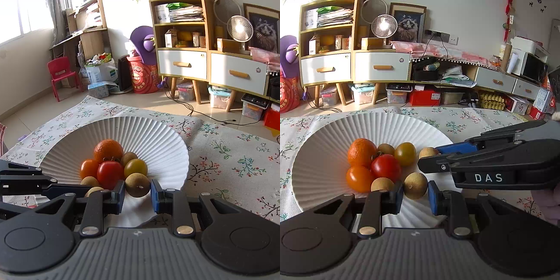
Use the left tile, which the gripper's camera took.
Distance of the floral cloth at (246, 164) from the lens? (in inches)
6.2

i need the depth for the mandarin at (108, 150)
(in inches)
6.5

Give me the depth of the orange tomato at (89, 169). (in inches)
6.2

The orange tomato at (89, 169) to the floral cloth at (246, 164), how far? (in inches)
7.0

What distance separates the red tomato at (110, 174) from the camera? (in inches)
5.8

the yellow-brown tomato at (136, 168) vs the white ribbed plate at (160, 142), which is further away
white ribbed plate

